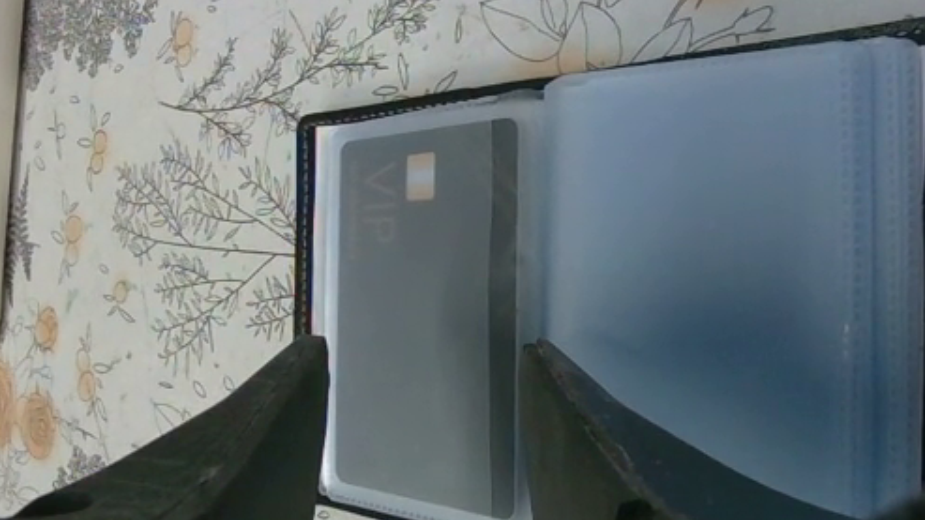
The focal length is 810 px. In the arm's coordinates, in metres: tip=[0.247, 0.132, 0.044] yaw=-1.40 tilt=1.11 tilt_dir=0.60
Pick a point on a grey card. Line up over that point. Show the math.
Grey card: pixel (419, 295)
Going straight down, the gripper lands at: (540, 349)
Offset right in the image ≈ -0.025 m
Offset up in the image ≈ 0.012 m
Image right, in the arm's axes = (cos(yaw), sin(yaw)) = (cos(-1.40), sin(-1.40)) = (0.170, -0.985)
Image up, in the arm's axes = (-sin(yaw), cos(yaw)) = (0.985, 0.170)
Move = offset right × image right + offset up × image up = -0.025 × (0.170, -0.985) + 0.012 × (0.985, 0.170) = (0.008, 0.027) m
Goal = tip + move = (0.247, 0.132) + (0.008, 0.027) = (0.255, 0.159) m
Distance to move = √(0.008² + 0.027²) = 0.028 m
Lined up to begin with (within 0.02 m)? 0.028 ≥ 0.02, so no
